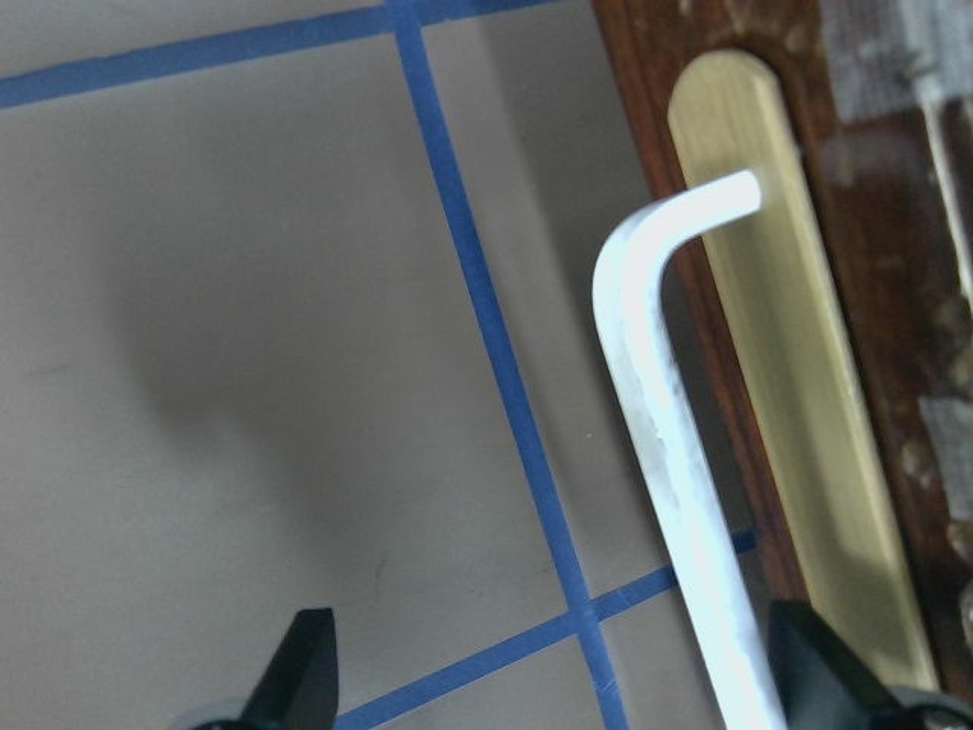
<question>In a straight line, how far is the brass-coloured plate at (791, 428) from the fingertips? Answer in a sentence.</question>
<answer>Distance from the claw tips to the brass-coloured plate at (791, 428) is estimated at 7.1 centimeters.</answer>
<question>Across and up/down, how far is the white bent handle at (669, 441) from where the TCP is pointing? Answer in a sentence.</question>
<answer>To point right at the white bent handle at (669, 441), I need to shift 2.3 centimeters right and 4.5 centimeters up.</answer>
